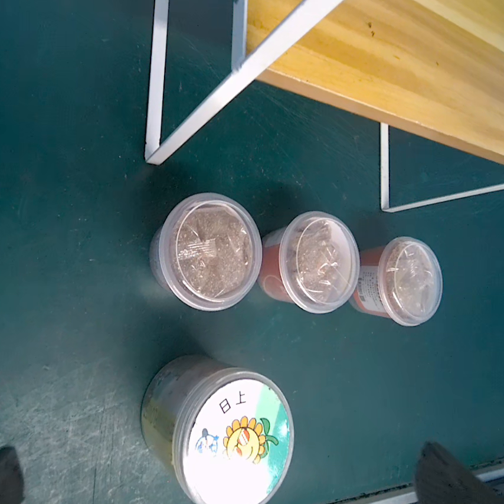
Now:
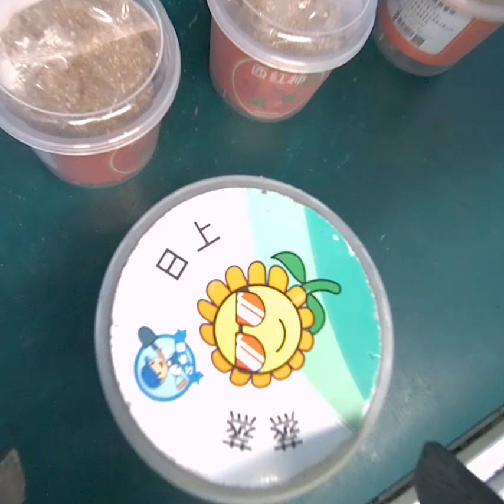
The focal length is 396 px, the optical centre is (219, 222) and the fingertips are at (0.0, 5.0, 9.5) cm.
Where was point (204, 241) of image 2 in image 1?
[239, 401]
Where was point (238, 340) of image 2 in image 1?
[234, 448]
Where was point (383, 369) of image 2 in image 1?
[277, 483]
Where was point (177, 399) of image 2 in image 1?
[205, 461]
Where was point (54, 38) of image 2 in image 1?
[209, 246]
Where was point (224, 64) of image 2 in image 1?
[267, 268]
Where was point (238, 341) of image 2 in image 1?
[234, 448]
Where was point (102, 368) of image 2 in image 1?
[182, 436]
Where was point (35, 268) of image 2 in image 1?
[120, 323]
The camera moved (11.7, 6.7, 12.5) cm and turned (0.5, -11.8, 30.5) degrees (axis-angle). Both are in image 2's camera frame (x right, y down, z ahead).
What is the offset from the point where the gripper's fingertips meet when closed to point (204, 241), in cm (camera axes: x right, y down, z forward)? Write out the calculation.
Match in image 1: (239, 401)
Lens distortion: small
With the camera's turn undone = (239, 401) rotated by (-0.5, 11.8, -30.5) degrees = (415, 356)
Disparity in x = 415 − 204 = 211 px
Pixels from centre = 415 − 219 = 196 px
Depth = (focal length × move right − pixels from centre × move ahead) / disparity = (396 × 11.7 − 196 × 12.5) / 211 = (4633.2 − 2450) / 211 = 2183.2 / 211 = 10.3 cm
Right of the camera = (x − centre x) × depth / focal length = (204 − 219) × 10.3 / 396 = -0.4 cm
Down from the camera = (y − centre y) × depth / focal length = (241 − 222) × 10.3 / 396 = 0.5 cm
Offset = (right, down, depth) − fingertips = (-0.4, 0.5, 10.3) − (0.0, 5.0, 9.5) = (-0.4, -4.5, 0.8) cm
Would closing now pinch that exact spot? no
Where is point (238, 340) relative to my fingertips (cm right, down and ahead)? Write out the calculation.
Match in image 1: (234, 448)
Lens distortion: small, but non-square pixels can throw off triangulation
Depth ≈ 10.5 cm
Right of the camera ≈ 0.5 cm
Down from the camera ≈ 2.9 cm
Offset = (right, down, depth) − fingertips = (0.5, 2.9, 10.5) − (0.0, 5.0, 9.5) = (0.5, -2.1, 1.0) cm
Would closing now pinch that exact spot? no
